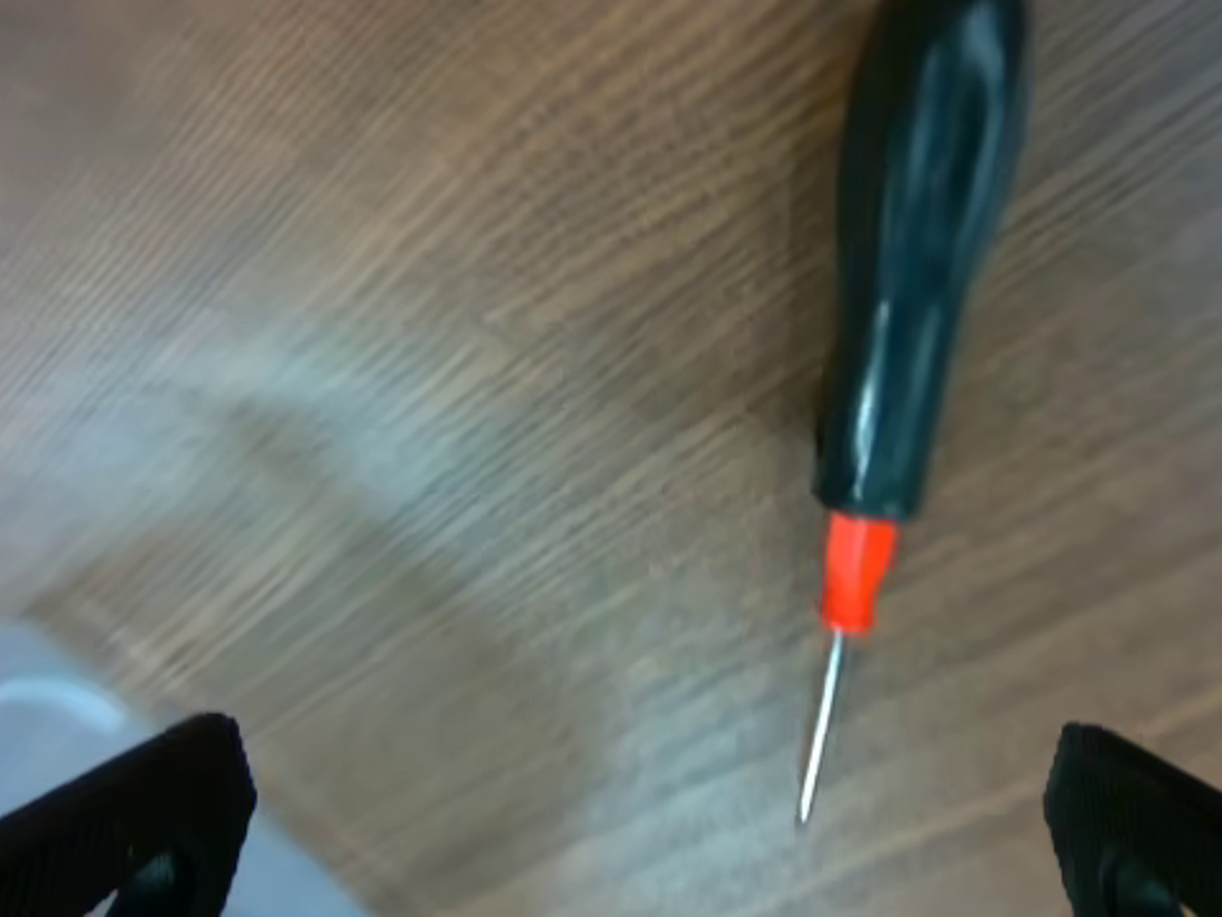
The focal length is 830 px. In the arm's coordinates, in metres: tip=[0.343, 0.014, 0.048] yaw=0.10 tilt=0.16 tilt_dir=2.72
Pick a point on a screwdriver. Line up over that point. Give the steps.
Screwdriver: at (940, 85)
Spot straight below the gripper: (693, 532)
Offset right in the image ~ 0.031 m
Offset up in the image ~ 0.073 m
Image right, in the arm's axes = (cos(yaw), sin(yaw)) = (cos(0.10), sin(0.10)) = (0.995, 0.100)
Image up, in the arm's axes = (-sin(yaw), cos(yaw)) = (-0.100, 0.995)
Move = offset right * image right + offset up * image up = 0.031 * (0.995, 0.100) + 0.073 * (-0.100, 0.995) = (0.024, 0.076) m
Target = tip + move = (0.343, 0.014) + (0.024, 0.076) = (0.367, 0.090) m
Length of the move = sqrt(0.024**2 + 0.076**2) = 0.080 m
Lined up before the move (within 0.02 m)? 0.080 >= 0.02, so no
